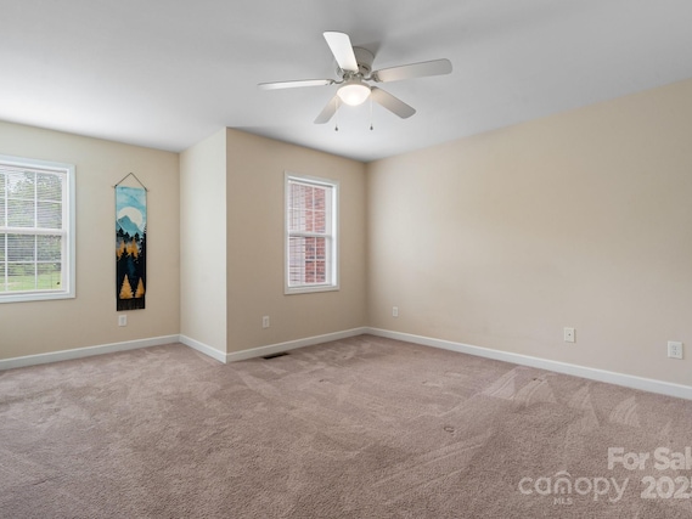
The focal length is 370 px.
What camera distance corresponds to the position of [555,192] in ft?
12.0

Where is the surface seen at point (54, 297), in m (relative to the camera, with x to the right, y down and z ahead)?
(-3.13, 0.40, 3.98)

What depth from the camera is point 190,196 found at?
15.3ft

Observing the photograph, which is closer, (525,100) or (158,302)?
(525,100)

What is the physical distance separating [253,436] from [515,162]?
356cm

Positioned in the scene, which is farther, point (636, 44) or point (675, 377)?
point (675, 377)

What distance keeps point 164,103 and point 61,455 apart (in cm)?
278

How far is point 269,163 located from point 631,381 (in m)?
4.14

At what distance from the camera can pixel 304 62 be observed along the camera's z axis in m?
2.65

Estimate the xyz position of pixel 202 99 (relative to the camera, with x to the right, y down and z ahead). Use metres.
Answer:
(-1.25, -1.40, 3.24)

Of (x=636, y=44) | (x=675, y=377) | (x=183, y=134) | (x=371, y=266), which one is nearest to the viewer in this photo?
(x=636, y=44)

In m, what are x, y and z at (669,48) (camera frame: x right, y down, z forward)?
(2.15, -1.41, 2.49)

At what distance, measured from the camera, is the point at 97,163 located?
4248 mm

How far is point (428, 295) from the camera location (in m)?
4.73

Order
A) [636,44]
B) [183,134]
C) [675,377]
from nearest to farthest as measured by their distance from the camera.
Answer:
[636,44] → [675,377] → [183,134]

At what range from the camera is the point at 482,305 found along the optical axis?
13.8 feet

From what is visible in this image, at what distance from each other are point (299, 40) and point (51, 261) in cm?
362

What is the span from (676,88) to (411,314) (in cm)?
336

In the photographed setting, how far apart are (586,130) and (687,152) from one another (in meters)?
0.76

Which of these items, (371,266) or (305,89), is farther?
(371,266)

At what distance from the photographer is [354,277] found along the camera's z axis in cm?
534

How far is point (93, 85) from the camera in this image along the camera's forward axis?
9.67ft

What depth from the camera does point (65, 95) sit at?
312 cm
